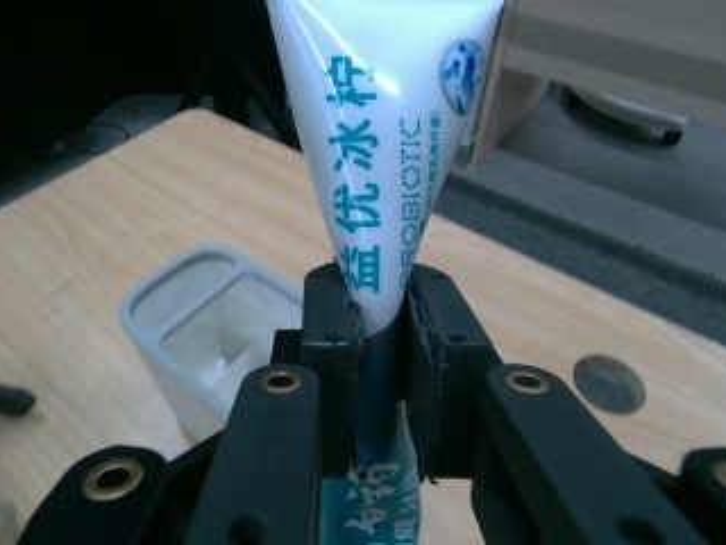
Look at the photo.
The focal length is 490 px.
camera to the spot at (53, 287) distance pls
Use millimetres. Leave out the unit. 411
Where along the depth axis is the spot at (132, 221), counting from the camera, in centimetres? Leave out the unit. 47.1
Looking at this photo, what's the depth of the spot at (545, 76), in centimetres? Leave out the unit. 129.6
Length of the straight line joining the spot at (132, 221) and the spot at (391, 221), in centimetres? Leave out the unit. 45.5
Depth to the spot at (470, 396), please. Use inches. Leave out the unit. 3.0
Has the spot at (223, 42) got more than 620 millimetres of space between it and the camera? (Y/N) Y
